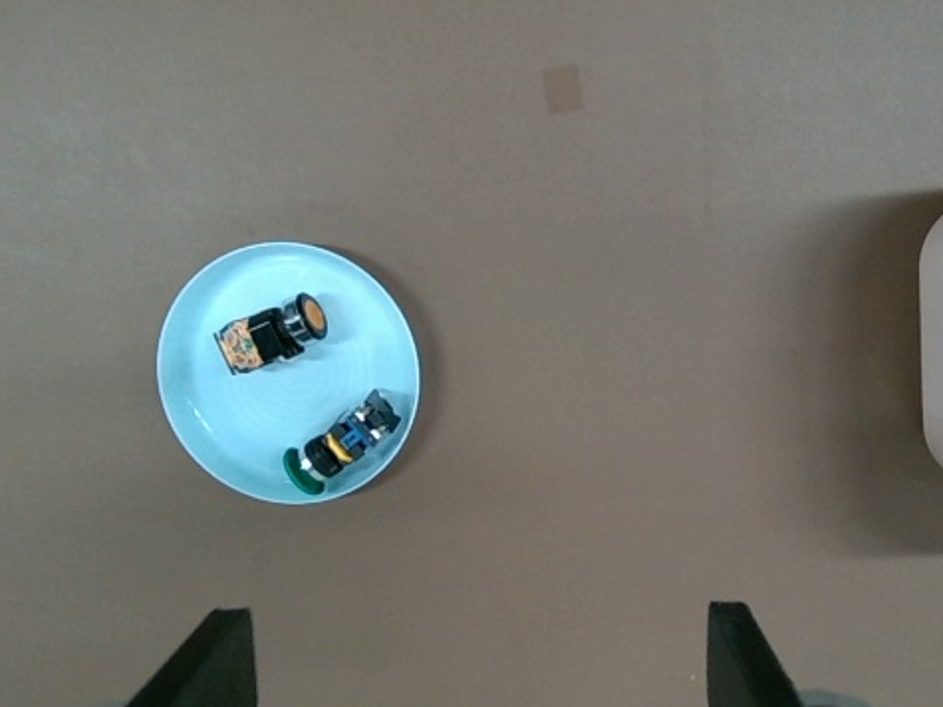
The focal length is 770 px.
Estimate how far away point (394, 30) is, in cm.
51.4
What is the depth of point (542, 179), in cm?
52.3
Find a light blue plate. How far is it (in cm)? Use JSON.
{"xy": [235, 424], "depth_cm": 55.4}
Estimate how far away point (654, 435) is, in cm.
54.4
